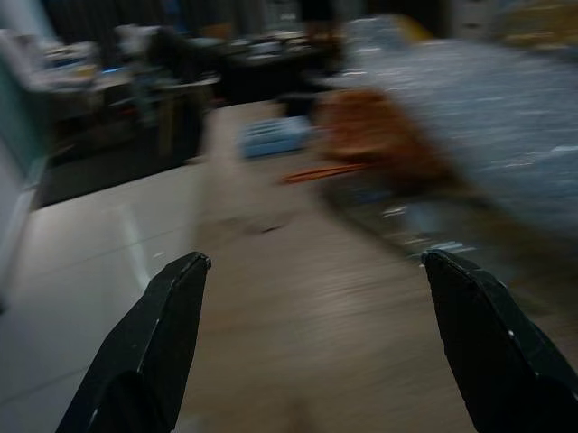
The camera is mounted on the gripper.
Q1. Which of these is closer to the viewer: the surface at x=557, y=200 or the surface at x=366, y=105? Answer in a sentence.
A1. It looks like the surface at x=557, y=200 is nearer.

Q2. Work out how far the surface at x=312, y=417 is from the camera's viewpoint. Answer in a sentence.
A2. It's 18 cm away.

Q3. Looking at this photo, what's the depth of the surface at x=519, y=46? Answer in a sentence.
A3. That's 29 cm.

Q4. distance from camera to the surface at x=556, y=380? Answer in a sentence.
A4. The camera is 6 cm from the surface at x=556, y=380.

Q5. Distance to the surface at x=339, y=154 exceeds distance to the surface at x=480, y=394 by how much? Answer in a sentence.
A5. The gap is 24 cm.

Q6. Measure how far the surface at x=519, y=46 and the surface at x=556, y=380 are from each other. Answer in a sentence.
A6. The distance is about 31 cm.

